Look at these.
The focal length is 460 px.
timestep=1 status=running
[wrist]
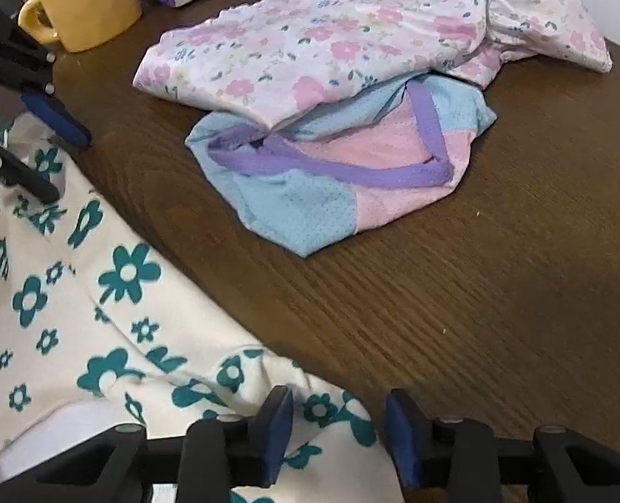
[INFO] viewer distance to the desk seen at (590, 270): 7.5 inches.
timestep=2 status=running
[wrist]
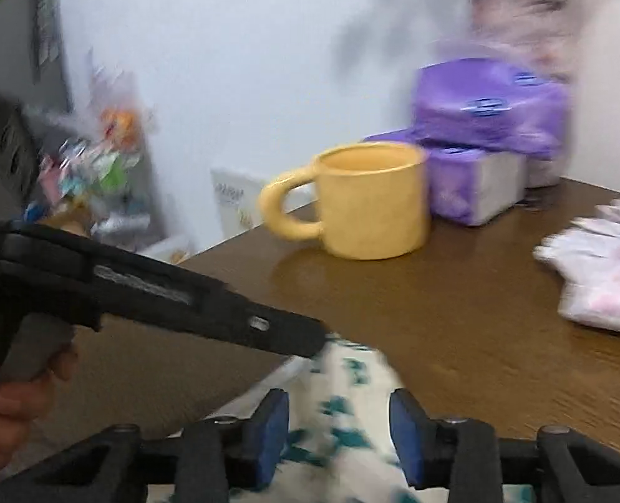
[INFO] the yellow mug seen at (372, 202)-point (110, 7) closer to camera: The yellow mug seen at (372, 202).
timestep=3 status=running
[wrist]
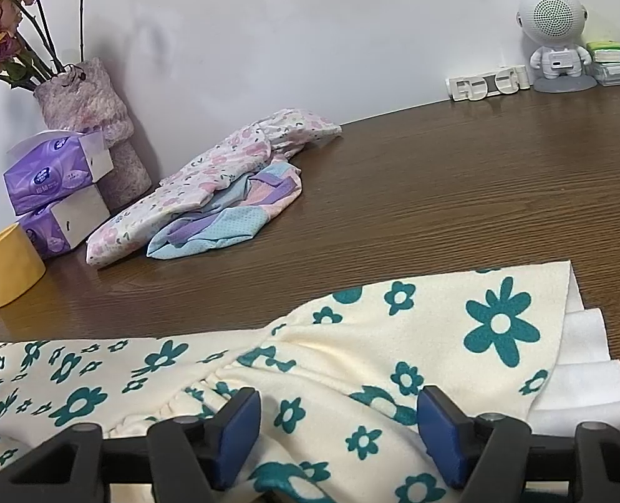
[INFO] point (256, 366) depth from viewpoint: 7.1 inches.
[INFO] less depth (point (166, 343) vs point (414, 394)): Point (414, 394).
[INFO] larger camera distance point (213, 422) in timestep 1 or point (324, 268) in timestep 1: Point (324, 268) in timestep 1.
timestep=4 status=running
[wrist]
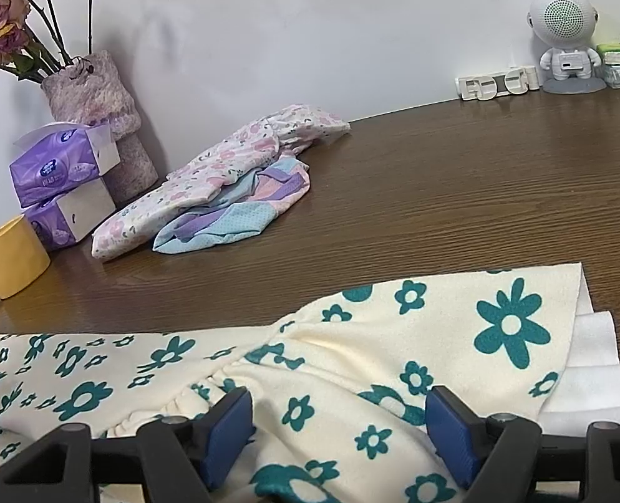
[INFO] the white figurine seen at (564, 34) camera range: 17.5 inches.
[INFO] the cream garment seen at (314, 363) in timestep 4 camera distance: 6.9 inches.
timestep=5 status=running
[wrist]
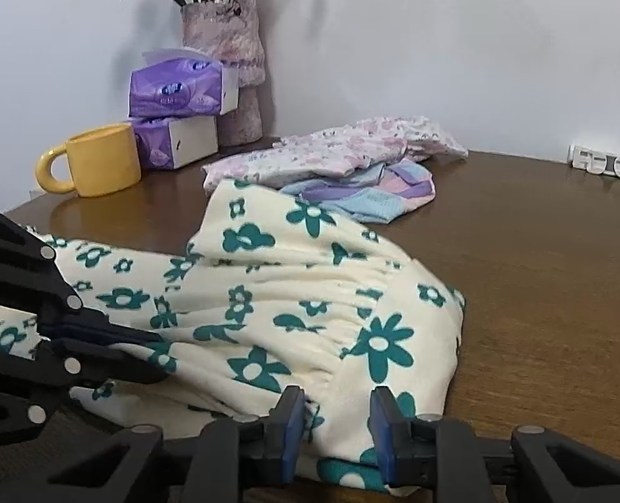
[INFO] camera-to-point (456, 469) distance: 2.8 inches.
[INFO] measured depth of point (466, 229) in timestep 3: 10.9 inches.
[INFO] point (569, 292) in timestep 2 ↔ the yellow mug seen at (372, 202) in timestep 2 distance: 6.6 inches.
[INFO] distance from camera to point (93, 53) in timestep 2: 68.6 inches.
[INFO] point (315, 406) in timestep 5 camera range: 6.5 inches.
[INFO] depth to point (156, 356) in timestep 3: 10.1 inches.
